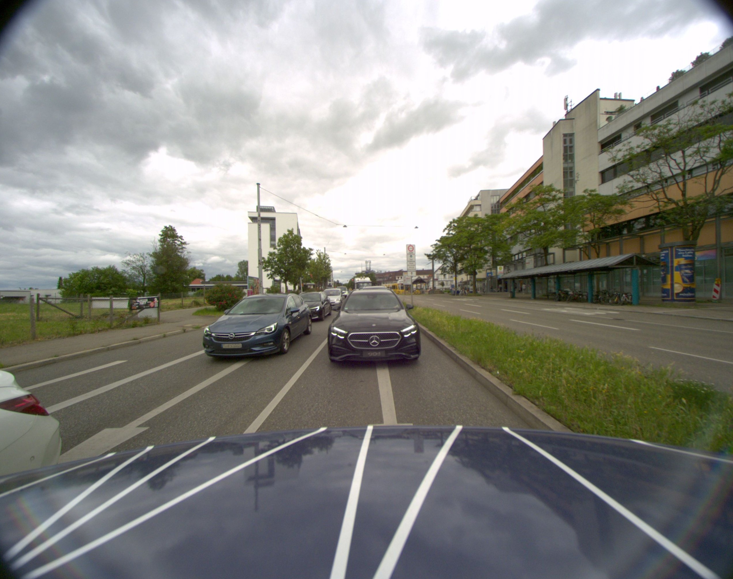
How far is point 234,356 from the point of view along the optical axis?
17.9 ft

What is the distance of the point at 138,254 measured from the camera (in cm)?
4762

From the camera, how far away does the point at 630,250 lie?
27.2 meters

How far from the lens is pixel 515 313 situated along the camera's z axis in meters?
16.9

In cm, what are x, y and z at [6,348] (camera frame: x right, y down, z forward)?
(-980, 161, 734)

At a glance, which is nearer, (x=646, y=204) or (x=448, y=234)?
(x=646, y=204)

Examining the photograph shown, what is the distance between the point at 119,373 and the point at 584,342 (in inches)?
485

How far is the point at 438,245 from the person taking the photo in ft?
152

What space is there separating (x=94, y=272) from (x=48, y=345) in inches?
1742

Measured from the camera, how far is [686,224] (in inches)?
740

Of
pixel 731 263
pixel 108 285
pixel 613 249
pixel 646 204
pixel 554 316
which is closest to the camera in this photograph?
pixel 554 316

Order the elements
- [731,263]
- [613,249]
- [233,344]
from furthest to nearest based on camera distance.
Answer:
[613,249]
[731,263]
[233,344]

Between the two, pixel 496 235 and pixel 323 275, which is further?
pixel 323 275

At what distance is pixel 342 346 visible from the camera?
463 cm

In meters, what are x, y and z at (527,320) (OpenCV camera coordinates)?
(8.29, 1.62, 13.35)

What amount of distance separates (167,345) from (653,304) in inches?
1196

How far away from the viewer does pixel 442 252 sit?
47.8 metres

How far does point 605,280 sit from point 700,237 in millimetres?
9026

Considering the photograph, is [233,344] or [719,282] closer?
[233,344]

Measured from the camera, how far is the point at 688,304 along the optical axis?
1615cm

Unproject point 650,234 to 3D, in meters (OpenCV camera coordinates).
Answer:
(27.93, -5.41, 25.40)

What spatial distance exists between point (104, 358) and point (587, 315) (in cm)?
2250

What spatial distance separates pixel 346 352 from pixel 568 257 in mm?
42698
